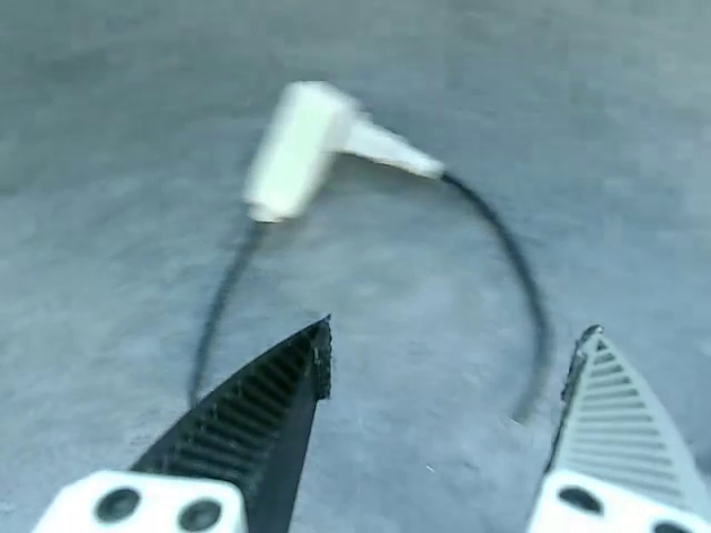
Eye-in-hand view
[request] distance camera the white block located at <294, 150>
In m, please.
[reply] Roughly 0.183 meters.
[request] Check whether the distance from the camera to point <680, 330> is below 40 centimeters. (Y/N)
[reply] Y
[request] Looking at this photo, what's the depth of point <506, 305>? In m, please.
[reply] Roughly 0.219 meters from the viewpoint.
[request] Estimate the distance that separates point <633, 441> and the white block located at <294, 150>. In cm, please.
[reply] Just about 13.9 centimeters.
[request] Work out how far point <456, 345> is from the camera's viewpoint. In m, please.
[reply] Point <456, 345> sits about 0.227 meters away.
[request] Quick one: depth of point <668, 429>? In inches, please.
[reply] 3.4 inches, roughly.
